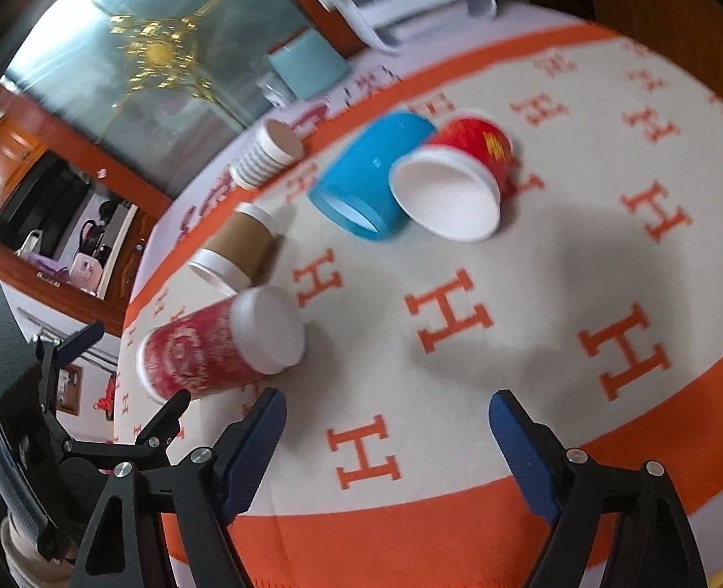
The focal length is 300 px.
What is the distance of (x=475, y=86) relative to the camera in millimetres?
270

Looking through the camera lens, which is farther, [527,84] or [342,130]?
[342,130]

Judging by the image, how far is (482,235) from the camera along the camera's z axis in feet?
0.600

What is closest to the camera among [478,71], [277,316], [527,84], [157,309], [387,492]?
[387,492]

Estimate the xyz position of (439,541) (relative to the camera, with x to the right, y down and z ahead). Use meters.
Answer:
(0.042, 0.141, 0.127)

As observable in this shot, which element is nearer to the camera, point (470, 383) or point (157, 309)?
point (470, 383)

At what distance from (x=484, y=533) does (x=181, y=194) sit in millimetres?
953

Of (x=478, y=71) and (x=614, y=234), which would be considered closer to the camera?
(x=614, y=234)

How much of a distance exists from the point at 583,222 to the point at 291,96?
600mm

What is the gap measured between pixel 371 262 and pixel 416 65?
35.3cm

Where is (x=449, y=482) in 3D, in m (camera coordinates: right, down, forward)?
(0.048, 0.106, 0.142)

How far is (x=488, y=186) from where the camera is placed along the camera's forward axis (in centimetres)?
14.6

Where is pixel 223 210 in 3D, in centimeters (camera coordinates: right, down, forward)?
(-23.0, -14.1, 45.3)

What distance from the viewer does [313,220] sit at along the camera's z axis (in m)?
0.299

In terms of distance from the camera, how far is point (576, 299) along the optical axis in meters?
0.145

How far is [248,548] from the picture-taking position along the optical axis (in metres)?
0.185

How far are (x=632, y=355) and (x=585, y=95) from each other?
25.9cm

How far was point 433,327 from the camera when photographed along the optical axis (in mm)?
187

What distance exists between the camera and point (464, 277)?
0.620 feet

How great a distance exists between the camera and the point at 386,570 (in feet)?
0.430

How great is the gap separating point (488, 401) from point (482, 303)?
6.0 centimetres

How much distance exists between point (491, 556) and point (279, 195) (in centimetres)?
40.9

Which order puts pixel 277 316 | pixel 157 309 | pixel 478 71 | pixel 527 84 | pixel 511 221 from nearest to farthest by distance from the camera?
pixel 511 221 < pixel 277 316 < pixel 527 84 < pixel 478 71 < pixel 157 309
